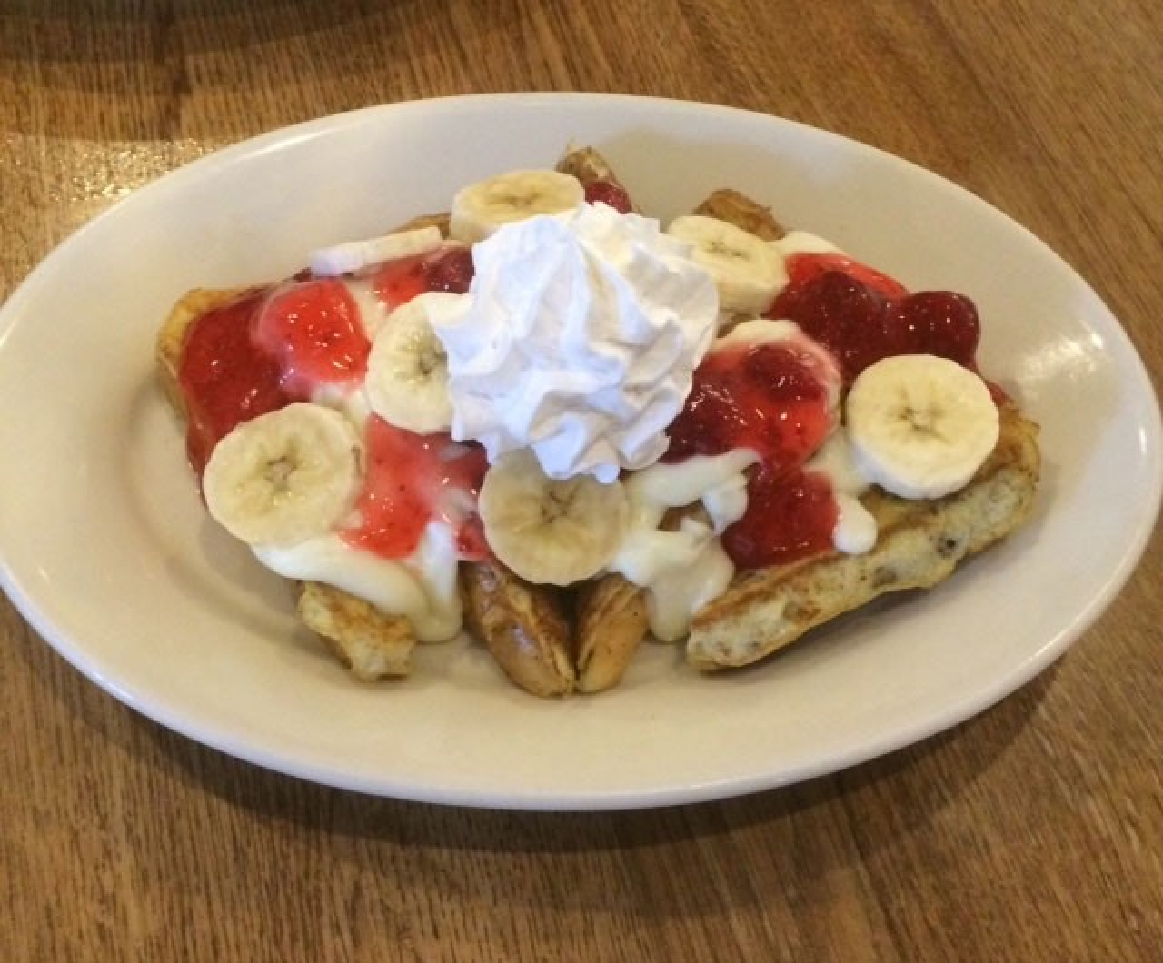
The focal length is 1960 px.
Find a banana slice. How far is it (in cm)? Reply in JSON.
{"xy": [920, 424], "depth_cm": 40.6}
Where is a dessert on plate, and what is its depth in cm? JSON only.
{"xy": [593, 431], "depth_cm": 38.9}
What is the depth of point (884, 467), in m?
0.404
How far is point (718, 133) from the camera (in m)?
0.475
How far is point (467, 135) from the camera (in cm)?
47.0
